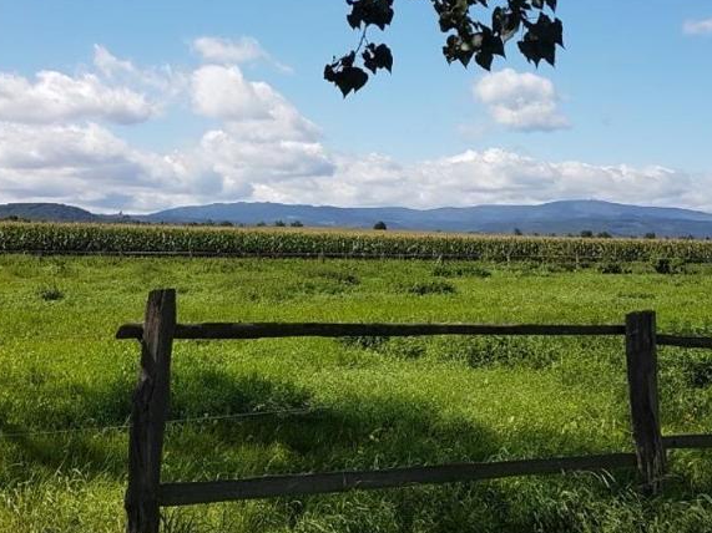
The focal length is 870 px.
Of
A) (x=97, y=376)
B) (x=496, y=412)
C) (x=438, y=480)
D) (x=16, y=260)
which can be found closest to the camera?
(x=438, y=480)

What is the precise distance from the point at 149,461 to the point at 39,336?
14205mm

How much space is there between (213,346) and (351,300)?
1005cm

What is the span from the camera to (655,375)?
673 cm

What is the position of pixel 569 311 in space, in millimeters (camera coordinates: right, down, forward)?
(6127, 1261, 24880)

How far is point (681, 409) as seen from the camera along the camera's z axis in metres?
10.8

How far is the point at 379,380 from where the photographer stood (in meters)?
13.1

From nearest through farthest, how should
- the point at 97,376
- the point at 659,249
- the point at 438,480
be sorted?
1. the point at 438,480
2. the point at 97,376
3. the point at 659,249

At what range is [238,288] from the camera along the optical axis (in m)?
31.7

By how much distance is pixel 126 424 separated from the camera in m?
10.6

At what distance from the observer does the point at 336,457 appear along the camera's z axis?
342 inches

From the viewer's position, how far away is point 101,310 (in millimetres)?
24480

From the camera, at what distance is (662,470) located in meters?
6.78

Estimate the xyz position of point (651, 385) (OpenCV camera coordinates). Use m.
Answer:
(2.29, 0.91, 6.74)

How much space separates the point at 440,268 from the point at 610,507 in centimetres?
4037

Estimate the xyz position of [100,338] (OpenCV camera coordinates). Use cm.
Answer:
(-524, 143, 1840)

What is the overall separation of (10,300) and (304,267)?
18.5 metres

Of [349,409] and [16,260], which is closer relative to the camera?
[349,409]

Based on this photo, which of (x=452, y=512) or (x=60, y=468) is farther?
(x=60, y=468)

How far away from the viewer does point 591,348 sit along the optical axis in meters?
15.6

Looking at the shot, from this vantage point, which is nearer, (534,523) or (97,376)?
(534,523)

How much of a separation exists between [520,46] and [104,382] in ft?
32.1

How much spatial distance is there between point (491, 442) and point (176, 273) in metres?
31.8
